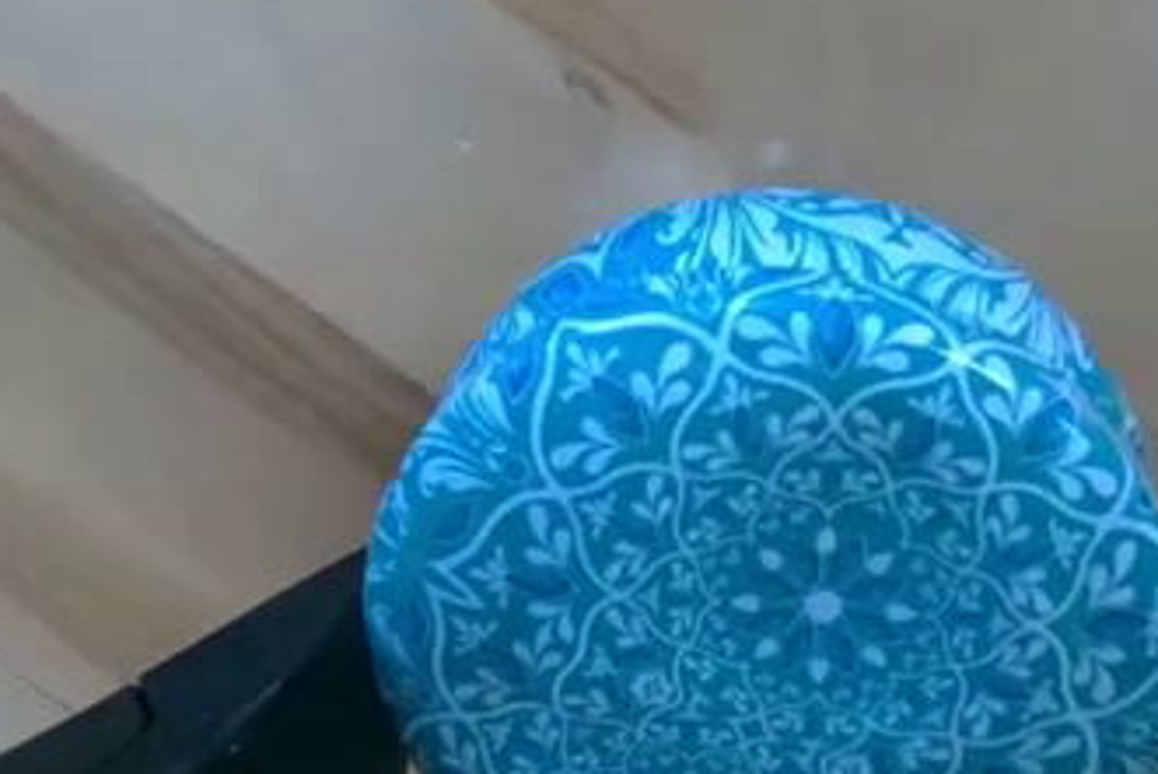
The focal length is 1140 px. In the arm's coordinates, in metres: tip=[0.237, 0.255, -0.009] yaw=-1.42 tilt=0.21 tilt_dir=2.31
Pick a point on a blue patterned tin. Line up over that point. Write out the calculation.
Blue patterned tin: at (781, 576)
Going straight down, the gripper lands at: (781, 572)
Error right in the image ≈ 0.002 m
Error up in the image ≈ 0.019 m
Image right, in the arm's axes = (cos(yaw), sin(yaw)) = (cos(-1.42), sin(-1.42)) = (0.150, -0.989)
Image up, in the arm's axes = (-sin(yaw), cos(yaw)) = (0.989, 0.150)
Move = error right · image right + error up · image up = 0.002 · (0.150, -0.989) + 0.019 · (0.989, 0.150) = (0.019, 0.001) m
New position = tip + move = (0.237, 0.255) + (0.019, 0.001) = (0.256, 0.256) m
Length of the move = √(0.019² + 0.001²) = 0.019 m
Lined up to begin with (within 0.02 m)? 0.019 < 0.02, so yes
